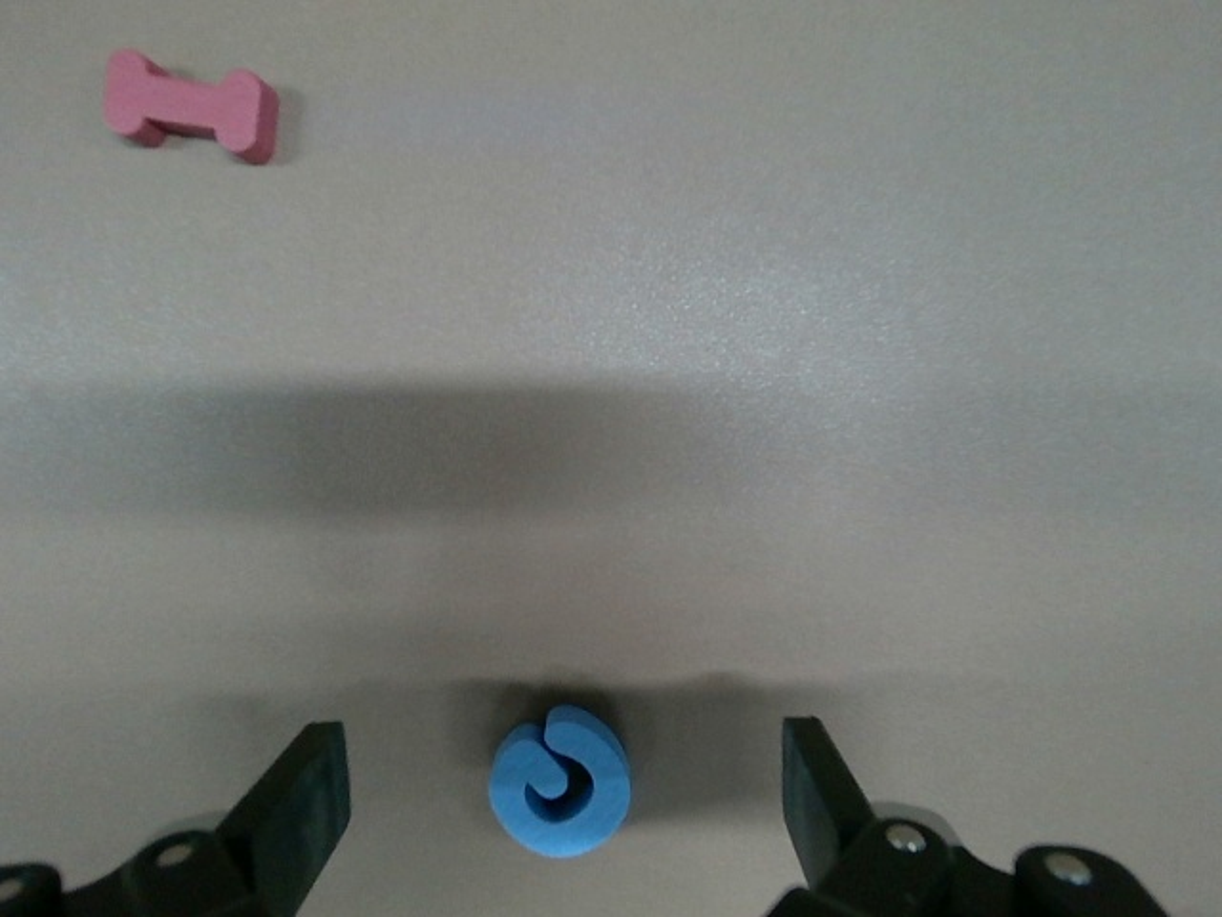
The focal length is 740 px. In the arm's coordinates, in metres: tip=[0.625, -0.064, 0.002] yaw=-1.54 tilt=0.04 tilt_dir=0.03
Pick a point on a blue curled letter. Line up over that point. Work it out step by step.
Blue curled letter: at (556, 780)
Going straight down, the gripper lands at: (566, 727)
Error right in the picture ≈ -0.002 m
Error up in the picture ≈ -0.013 m
Picture right, in the arm's axes = (cos(yaw), sin(yaw)) = (cos(-1.54), sin(-1.54)) = (0.031, -1.000)
Picture up, in the arm's axes = (-sin(yaw), cos(yaw)) = (1.000, 0.031)
Move = error right * picture right + error up * picture up = -0.002 * (0.031, -1.000) + (-0.013) * (1.000, 0.031) = (-0.013, 0.002) m
New position = tip + move = (0.625, -0.064) + (-0.013, 0.002) = (0.612, -0.062) m
Distance to move = sqrt((-0.013)^2 + 0.002^2) = 0.013 m
Lined up to begin with (within 0.02 m)? 0.013 < 0.02, so yes
